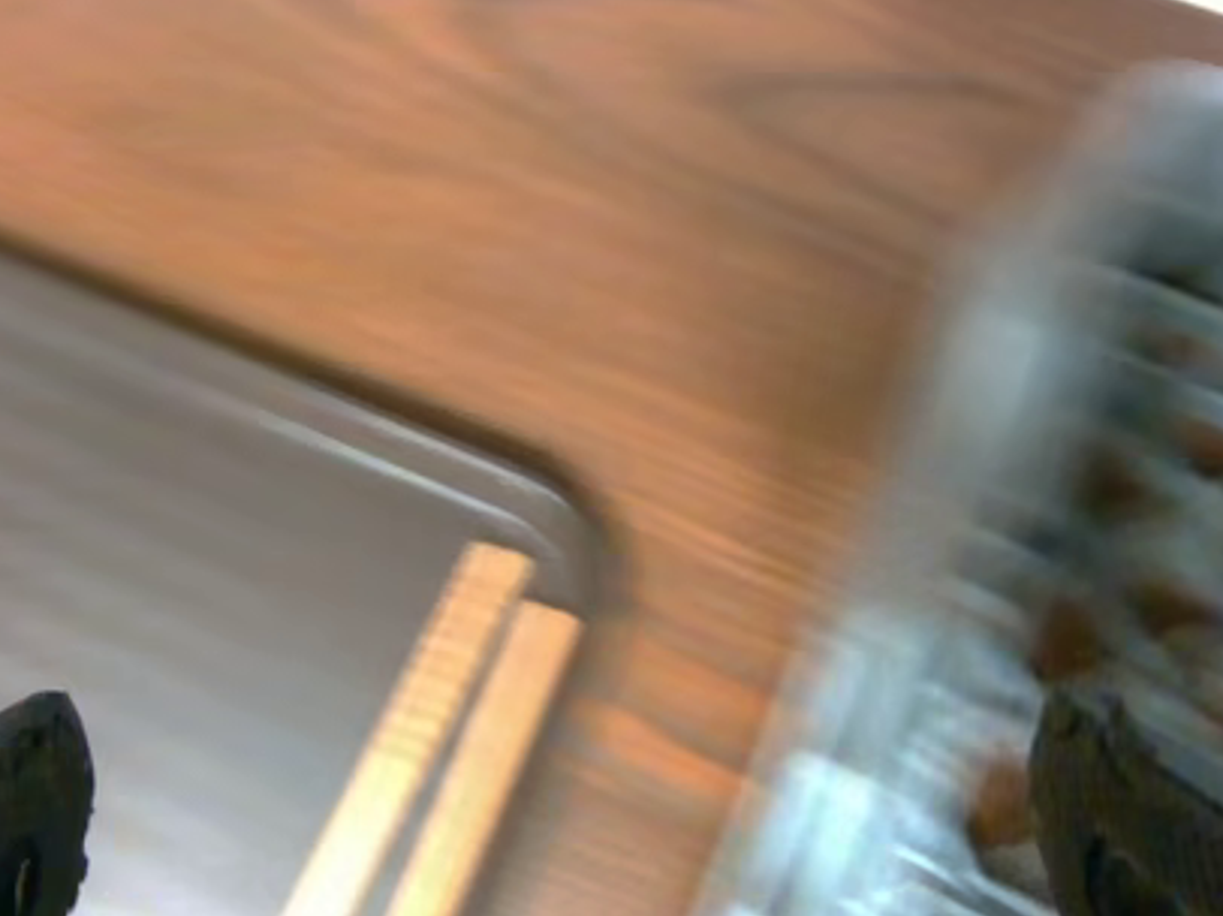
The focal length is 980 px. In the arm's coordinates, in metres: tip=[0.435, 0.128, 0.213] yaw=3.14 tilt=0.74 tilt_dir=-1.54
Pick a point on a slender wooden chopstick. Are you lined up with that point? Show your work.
Slender wooden chopstick: pixel (510, 706)
Going straight down, the gripper lands at: (567, 744)
Offset right in the picture ≈ -0.018 m
Offset up in the picture ≈ 0.012 m
Picture right, in the arm's axes = (cos(yaw), sin(yaw)) = (cos(3.14), sin(3.14)) = (-1.000, 0.002)
Picture up, in the arm's axes = (-sin(yaw), cos(yaw)) = (-0.002, -1.000)
Move = offset right × picture right + offset up × picture up = -0.018 × (-1.000, 0.002) + 0.012 × (-0.002, -1.000) = (0.018, -0.012) m
Goal = tip + move = (0.435, 0.128) + (0.018, -0.012) = (0.453, 0.116) m
Distance to move = √(0.018² + (-0.012)²) = 0.022 m
Lined up (within 0.02 m)? 0.022 ≥ 0.02, so no
